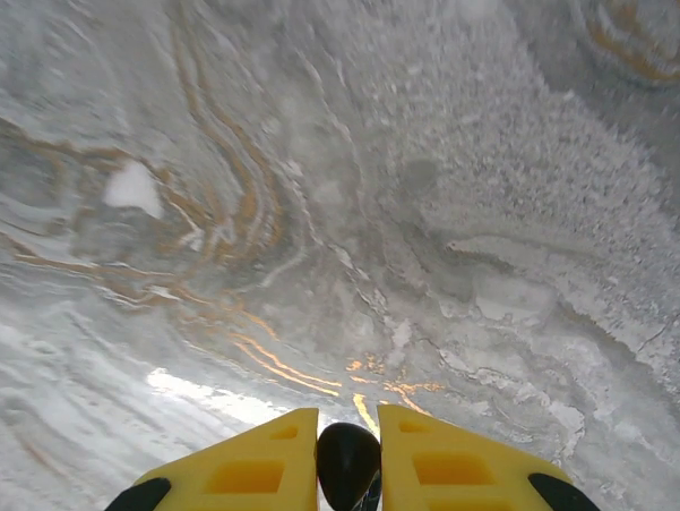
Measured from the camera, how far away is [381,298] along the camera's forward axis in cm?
14.7

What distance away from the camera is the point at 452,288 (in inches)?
5.66

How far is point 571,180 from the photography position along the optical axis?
13.5 cm

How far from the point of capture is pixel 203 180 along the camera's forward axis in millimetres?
151

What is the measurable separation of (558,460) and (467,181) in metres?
0.098

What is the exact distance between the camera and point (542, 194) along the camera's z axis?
13.7cm

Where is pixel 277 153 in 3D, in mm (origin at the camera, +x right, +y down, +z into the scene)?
(-21, -34, 146)

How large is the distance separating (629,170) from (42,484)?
24.0 cm

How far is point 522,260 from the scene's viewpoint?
14.0 cm

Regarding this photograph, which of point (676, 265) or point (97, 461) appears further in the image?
point (97, 461)

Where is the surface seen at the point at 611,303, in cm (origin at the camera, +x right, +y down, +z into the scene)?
(8.6, 1.5, 13.8)

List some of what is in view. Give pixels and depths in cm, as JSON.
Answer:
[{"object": "tiny black bean-shaped earbud", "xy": [350, 466], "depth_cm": 8.3}]

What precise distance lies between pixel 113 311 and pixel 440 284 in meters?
0.117

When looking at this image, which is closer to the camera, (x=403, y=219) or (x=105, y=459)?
(x=403, y=219)

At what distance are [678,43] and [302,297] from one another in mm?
136

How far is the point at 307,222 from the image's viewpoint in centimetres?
14.8

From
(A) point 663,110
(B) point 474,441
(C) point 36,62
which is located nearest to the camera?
(B) point 474,441

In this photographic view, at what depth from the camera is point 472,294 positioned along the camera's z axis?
143 mm
